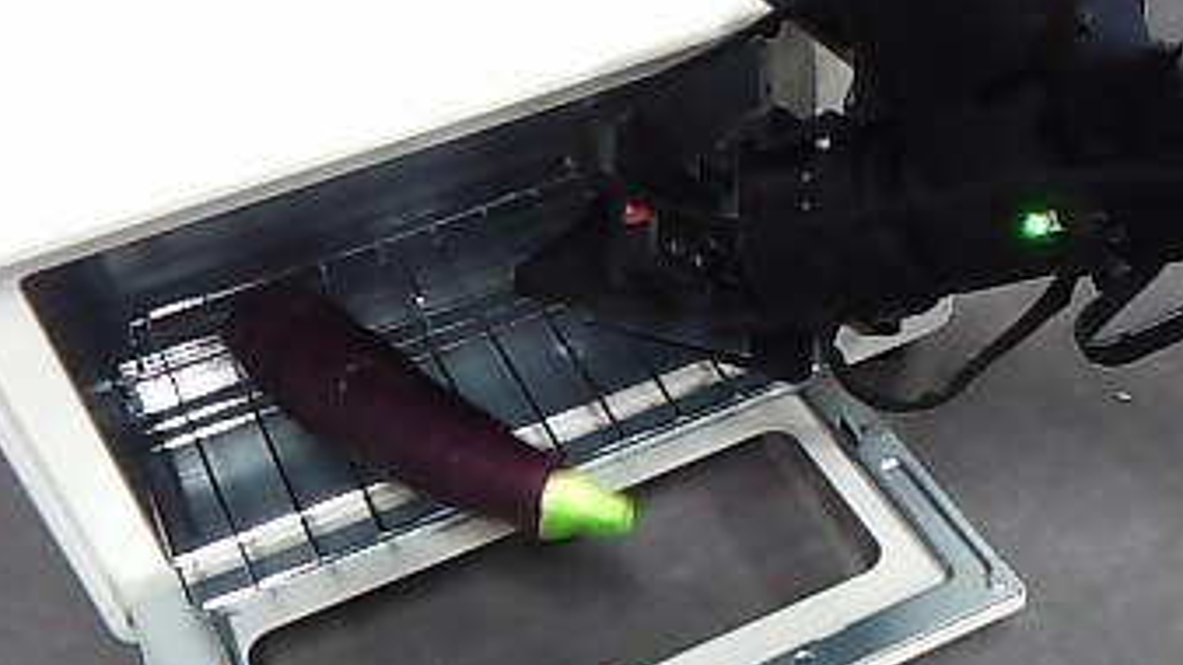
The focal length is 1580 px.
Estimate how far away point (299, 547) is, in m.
0.605
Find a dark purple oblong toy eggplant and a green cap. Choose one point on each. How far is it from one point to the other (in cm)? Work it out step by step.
Dark purple oblong toy eggplant: at (341, 379), depth ≈ 57.8 cm
Green cap: at (575, 502), depth ≈ 55.7 cm
Gap across the image ≈ 9.9 cm
Depth gap = 57.8 - 55.7 = 2.1 cm
Distance = sqrt(gap across the image^2 + depth gap^2) = sqrt(9.9^2 + 2.1^2) = 10.1 cm
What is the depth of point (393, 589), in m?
0.640
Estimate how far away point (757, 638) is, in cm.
56.6
